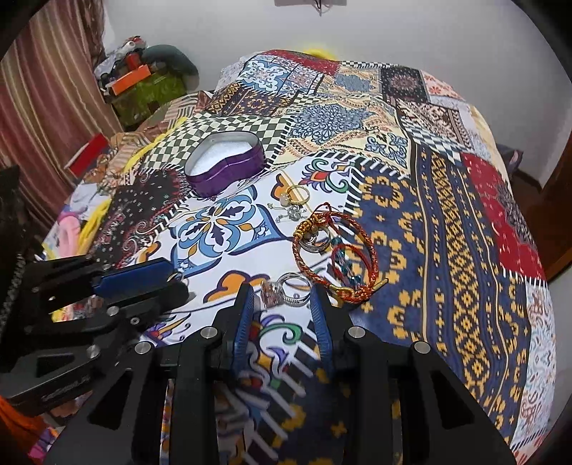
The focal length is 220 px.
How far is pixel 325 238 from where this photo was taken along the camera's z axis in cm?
14.9

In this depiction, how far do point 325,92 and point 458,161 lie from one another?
15.00 inches

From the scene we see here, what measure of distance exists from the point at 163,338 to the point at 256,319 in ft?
0.17

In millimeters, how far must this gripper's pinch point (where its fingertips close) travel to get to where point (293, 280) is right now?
13

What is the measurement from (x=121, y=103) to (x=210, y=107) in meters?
1.42

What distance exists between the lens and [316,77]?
0.51m

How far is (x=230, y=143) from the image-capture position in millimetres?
273

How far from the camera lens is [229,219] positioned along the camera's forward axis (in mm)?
173

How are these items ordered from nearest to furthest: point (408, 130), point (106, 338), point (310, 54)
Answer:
point (106, 338)
point (408, 130)
point (310, 54)

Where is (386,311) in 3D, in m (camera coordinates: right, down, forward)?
(0.060, 0.042, 0.108)

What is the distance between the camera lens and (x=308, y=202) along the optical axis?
176 millimetres

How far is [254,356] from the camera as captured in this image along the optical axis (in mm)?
93

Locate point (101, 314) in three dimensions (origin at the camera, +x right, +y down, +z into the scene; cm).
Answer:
(-9.1, 4.0, 8.1)

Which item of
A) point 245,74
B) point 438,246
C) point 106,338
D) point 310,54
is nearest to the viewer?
point 106,338

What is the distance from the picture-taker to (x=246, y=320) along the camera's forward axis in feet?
0.30

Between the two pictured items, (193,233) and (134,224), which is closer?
(193,233)

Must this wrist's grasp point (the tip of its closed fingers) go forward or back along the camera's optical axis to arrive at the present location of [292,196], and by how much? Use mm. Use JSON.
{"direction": "forward", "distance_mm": 51}

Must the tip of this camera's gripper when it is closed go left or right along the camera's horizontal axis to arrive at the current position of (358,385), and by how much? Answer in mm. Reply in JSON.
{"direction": "right", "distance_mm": 23}

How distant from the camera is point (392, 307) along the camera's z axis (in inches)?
4.32

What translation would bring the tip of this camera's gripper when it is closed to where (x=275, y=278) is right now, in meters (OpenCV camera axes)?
(-0.003, -0.011, 0.004)

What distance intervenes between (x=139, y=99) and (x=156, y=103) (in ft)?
1.04

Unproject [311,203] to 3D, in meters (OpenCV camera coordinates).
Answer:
(0.026, -0.027, 0.175)

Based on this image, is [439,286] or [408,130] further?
[408,130]

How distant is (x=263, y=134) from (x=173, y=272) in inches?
9.64

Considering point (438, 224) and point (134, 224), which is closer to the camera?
point (438, 224)

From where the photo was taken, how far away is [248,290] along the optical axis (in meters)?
0.11

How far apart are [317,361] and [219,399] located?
47 mm
